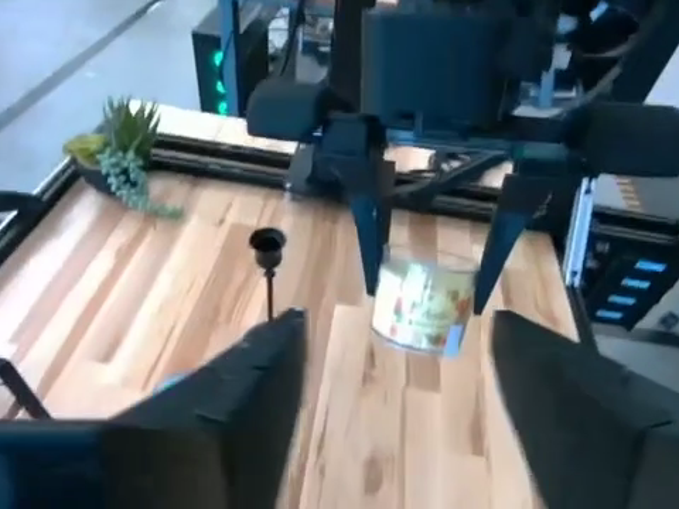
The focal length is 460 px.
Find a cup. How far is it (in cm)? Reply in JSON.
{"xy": [423, 291], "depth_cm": 21.4}
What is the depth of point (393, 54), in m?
0.15
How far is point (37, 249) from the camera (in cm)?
58.0
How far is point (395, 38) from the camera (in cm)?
15.0
